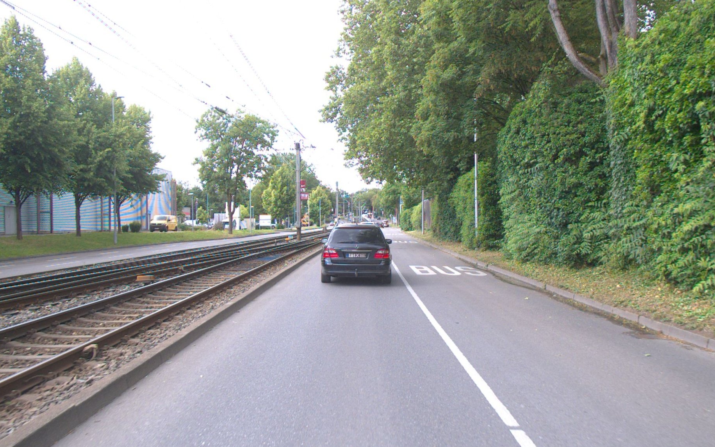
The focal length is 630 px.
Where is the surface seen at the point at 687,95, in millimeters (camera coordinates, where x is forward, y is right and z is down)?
(9540, 4997, -1846)

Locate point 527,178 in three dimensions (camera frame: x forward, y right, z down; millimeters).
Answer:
(19303, 5200, -1318)

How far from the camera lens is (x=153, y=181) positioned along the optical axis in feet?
193

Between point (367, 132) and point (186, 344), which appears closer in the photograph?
point (186, 344)

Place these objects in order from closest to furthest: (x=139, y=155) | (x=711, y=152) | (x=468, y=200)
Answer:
1. (x=711, y=152)
2. (x=468, y=200)
3. (x=139, y=155)

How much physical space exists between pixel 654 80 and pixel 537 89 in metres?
7.48

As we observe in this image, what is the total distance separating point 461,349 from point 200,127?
70.1 meters

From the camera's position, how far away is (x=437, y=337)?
8397mm

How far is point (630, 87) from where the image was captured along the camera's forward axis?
11.1m

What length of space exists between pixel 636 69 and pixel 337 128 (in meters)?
33.5

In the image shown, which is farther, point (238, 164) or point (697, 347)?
point (238, 164)

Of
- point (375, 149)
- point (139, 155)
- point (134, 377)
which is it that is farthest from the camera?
point (139, 155)

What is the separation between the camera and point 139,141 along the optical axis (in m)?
58.5

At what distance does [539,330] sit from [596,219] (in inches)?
315

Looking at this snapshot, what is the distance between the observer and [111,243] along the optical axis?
1966 inches

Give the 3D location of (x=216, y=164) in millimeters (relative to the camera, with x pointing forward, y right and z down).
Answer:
(77072, -17169, -6863)

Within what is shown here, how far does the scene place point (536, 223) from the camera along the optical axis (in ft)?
59.9

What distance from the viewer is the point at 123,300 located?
465 inches

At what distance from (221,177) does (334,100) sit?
33.8 metres

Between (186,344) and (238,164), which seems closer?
(186,344)

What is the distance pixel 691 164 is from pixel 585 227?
6.48 metres

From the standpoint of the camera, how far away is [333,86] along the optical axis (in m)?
46.0

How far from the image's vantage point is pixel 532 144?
1805cm
